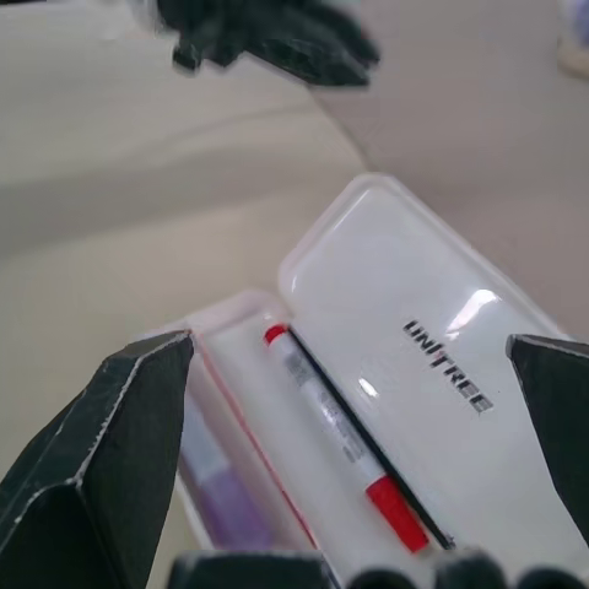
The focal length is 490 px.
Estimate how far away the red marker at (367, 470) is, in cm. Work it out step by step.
Real size: about 12.8 cm
Edge pixels: (269, 328), (421, 548)
Size in the image = sqrt((421 - 269)^2 + (548 - 328)^2) = 267 px
Depth = focal length * real size / size in the image = 490 * 12.8 / 267 = 23.5 cm
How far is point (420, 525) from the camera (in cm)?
20.7
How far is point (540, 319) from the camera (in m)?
0.202
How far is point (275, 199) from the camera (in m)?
0.346
